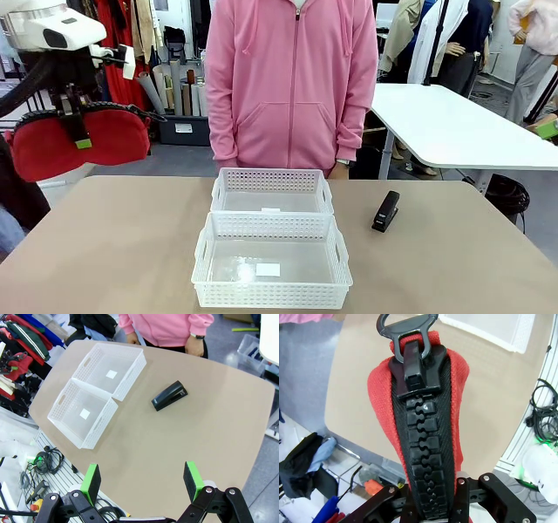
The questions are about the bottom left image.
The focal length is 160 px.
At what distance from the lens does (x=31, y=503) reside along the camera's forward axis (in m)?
0.743

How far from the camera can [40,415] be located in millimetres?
804

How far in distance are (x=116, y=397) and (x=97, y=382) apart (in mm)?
193

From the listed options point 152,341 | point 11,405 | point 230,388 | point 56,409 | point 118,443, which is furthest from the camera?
point 11,405

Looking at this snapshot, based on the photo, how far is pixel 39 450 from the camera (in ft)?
2.971

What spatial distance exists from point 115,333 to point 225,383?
2429mm

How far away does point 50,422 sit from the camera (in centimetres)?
74.2

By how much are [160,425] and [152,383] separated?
166mm

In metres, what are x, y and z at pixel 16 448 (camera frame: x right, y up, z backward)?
(-0.752, -0.167, -0.750)

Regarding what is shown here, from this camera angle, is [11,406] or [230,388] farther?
[11,406]

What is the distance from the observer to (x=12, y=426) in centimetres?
155.1

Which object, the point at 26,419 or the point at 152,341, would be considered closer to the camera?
the point at 152,341

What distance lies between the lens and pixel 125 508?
1.485 feet

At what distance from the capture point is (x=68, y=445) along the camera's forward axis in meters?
0.634

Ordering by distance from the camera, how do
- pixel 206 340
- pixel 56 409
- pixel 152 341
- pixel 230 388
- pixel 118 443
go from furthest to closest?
1. pixel 206 340
2. pixel 152 341
3. pixel 56 409
4. pixel 118 443
5. pixel 230 388

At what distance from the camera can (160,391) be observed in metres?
0.549

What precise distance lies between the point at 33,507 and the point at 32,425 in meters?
1.823

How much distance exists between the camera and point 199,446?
0.437 metres

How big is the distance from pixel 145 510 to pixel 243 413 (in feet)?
1.372

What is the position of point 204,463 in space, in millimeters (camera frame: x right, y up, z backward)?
(184, -120, -414)

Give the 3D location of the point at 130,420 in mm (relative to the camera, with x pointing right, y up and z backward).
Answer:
(-32, 5, -556)

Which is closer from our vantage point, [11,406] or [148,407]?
[148,407]

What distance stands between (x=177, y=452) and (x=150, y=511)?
0.651ft
